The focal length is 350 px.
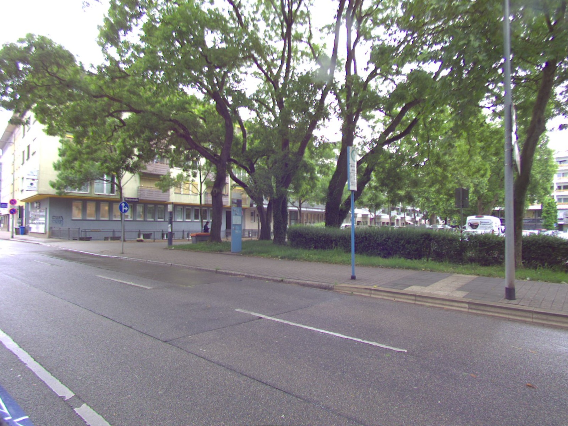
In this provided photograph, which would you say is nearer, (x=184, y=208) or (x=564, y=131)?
(x=564, y=131)

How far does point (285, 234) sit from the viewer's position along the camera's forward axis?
67.7 feet

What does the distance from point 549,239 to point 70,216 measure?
3553cm

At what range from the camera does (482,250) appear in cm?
1255

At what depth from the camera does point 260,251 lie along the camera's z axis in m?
15.5

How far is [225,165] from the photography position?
20705 mm

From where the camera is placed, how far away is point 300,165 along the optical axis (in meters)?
17.5

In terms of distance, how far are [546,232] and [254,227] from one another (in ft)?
142

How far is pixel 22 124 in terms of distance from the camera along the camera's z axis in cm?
1496

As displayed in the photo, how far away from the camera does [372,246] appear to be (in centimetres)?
1494

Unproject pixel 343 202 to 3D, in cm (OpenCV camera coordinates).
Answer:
(362, -65, 2181)

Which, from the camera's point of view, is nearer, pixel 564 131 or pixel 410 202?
pixel 564 131

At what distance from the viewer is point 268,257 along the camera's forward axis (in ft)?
47.9

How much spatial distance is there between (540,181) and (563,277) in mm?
50680

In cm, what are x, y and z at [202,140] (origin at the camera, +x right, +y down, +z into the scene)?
(-520, -446, 2231)

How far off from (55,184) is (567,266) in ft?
103

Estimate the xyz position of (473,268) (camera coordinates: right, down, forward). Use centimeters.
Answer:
(584, 165, 1114)

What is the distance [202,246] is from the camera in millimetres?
18410

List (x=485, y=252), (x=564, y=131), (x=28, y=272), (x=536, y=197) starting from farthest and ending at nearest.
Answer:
(x=536, y=197)
(x=564, y=131)
(x=485, y=252)
(x=28, y=272)

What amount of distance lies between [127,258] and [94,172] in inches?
470

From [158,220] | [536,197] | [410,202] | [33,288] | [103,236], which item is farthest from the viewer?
[536,197]

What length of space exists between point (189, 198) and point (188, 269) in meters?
31.1

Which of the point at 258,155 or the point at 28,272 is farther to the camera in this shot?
the point at 258,155
